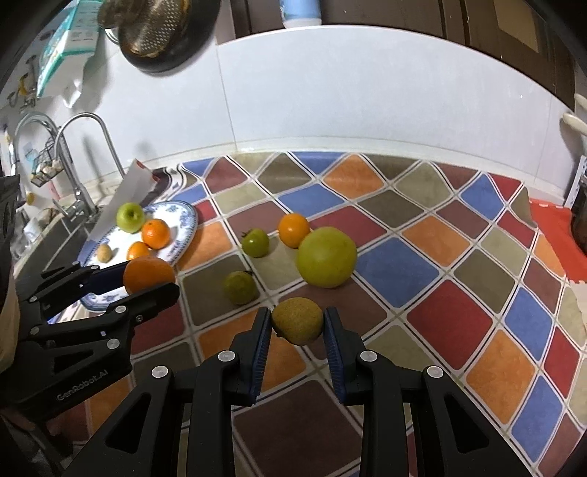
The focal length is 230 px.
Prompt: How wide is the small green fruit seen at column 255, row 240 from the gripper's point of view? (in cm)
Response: 2.7cm

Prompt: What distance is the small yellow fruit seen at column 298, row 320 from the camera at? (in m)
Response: 0.108m

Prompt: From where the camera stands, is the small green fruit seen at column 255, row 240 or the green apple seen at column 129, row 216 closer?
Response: the small green fruit

